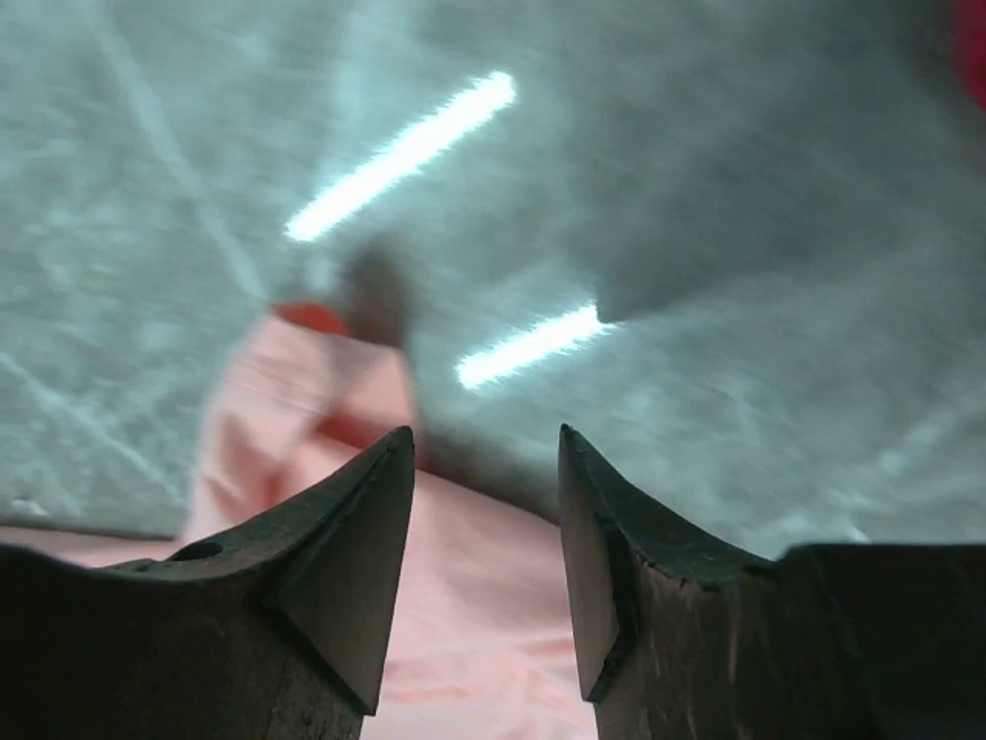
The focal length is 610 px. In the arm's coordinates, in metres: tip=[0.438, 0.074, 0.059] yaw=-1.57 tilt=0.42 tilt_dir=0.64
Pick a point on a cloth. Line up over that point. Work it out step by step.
Cloth: pixel (299, 392)
Going straight down, the gripper lands at: (525, 356)
Error right in the image ≈ -0.072 m
Error up in the image ≈ -0.016 m
Image right, in the arm's axes = (cos(yaw), sin(yaw)) = (cos(-1.57), sin(-1.57)) = (0.001, -1.000)
Image up, in the arm's axes = (-sin(yaw), cos(yaw)) = (1.000, 0.001)
Move = error right · image right + error up · image up = -0.072 · (0.001, -1.000) + (-0.016) · (1.000, 0.001) = (-0.016, 0.072) m
Target = tip + move = (0.438, 0.074) + (-0.016, 0.072) = (0.422, 0.146) m
Distance to move = √((-0.016)² + 0.072²) = 0.074 m
Lined up already (within 0.02 m)? 0.074 ≥ 0.02, so no
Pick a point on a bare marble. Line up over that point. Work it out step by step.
Bare marble: pixel (744, 184)
Going straight down, the gripper lands at: (525, 356)
Error right in the image ≈ 0.054 m
Error up in the image ≈ 0.056 m
Image right, in the arm's axes = (cos(yaw), sin(yaw)) = (cos(-1.57), sin(-1.57)) = (0.001, -1.000)
Image up, in the arm's axes = (-sin(yaw), cos(yaw)) = (1.000, 0.001)
Move = error right · image right + error up · image up = 0.054 · (0.001, -1.000) + 0.056 · (1.000, 0.001) = (0.056, -0.054) m
Target = tip + move = (0.438, 0.074) + (0.056, -0.054) = (0.494, 0.020) m
Distance to move = √(0.056² + (-0.054)²) = 0.078 m
Lined up already (within 0.02 m)? 0.078 ≥ 0.02, so no
